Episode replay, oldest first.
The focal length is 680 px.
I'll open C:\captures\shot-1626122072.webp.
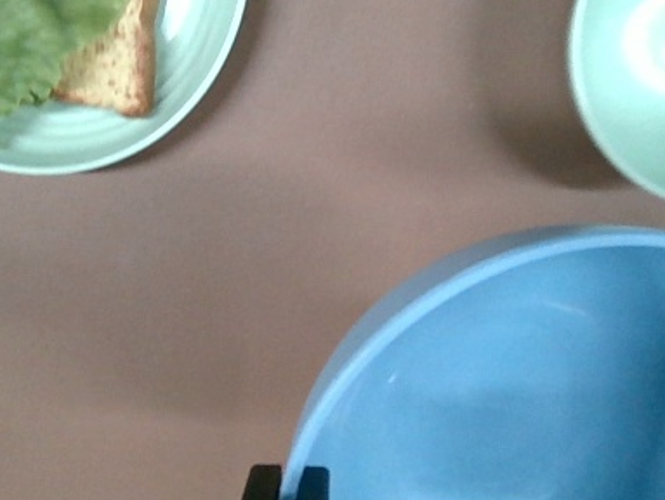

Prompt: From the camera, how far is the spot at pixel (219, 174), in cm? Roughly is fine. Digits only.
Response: 33

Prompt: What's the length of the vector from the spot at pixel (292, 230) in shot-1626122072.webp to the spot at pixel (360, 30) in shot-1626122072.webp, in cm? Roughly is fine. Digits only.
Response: 10

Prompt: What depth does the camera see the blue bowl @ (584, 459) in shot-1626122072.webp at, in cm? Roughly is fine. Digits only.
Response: 19

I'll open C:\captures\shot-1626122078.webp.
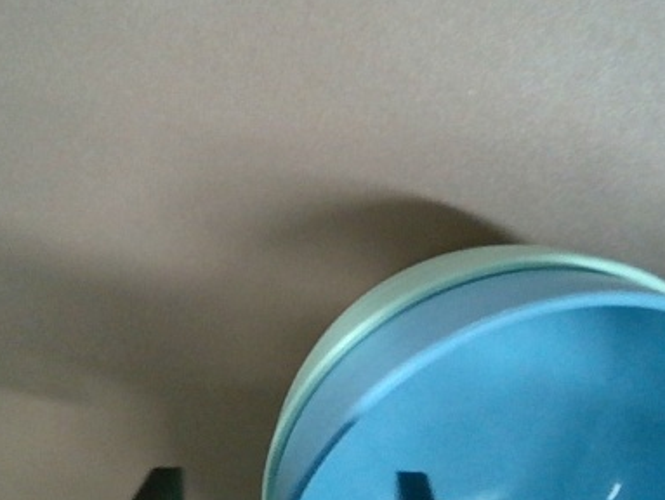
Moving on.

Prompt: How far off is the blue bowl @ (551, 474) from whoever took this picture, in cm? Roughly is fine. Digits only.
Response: 22

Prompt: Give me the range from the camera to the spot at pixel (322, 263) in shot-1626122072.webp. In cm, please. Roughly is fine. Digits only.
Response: 34

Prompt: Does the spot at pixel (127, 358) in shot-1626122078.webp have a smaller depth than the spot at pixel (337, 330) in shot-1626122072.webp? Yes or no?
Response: yes

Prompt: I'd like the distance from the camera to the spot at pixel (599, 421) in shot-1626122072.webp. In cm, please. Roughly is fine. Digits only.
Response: 19

